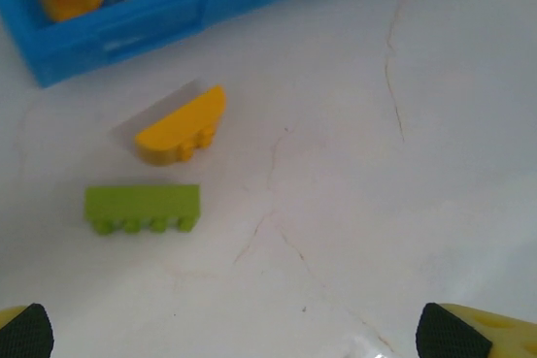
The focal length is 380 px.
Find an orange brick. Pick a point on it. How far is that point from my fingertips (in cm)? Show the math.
Where the fingertips would meet: at (233, 323), depth ≈ 9.4 cm
Orange brick: at (181, 125), depth ≈ 22.8 cm
Ahead = object depth − fingertip depth = 22.8 − 9.4 = 13.4 cm
Right of the fingertips ≈ -2.9 cm
Down from the fingertips ≈ -6.8 cm
Distance = √(ahead² + right² + down²) = √(13.4² + (-2.9)² + (-6.8)²) = 15.3 cm
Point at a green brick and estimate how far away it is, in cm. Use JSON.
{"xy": [142, 209], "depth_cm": 21.1}
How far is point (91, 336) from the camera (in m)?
0.217
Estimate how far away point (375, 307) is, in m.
0.249
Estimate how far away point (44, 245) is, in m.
0.226
